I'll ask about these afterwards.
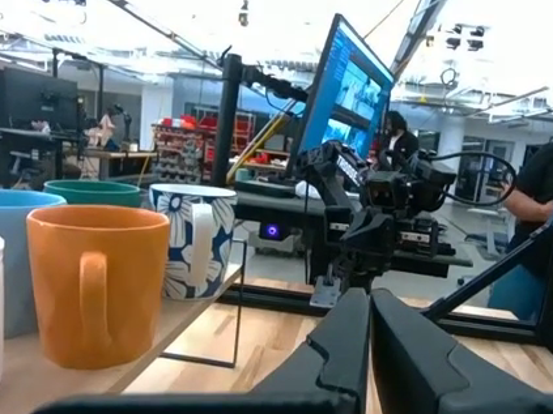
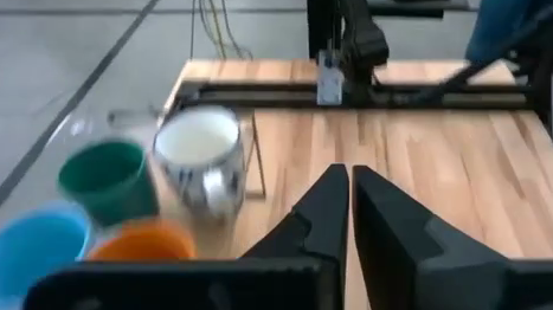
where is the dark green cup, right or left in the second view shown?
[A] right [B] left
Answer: B
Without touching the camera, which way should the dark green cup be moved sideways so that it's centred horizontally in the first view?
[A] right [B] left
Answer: A
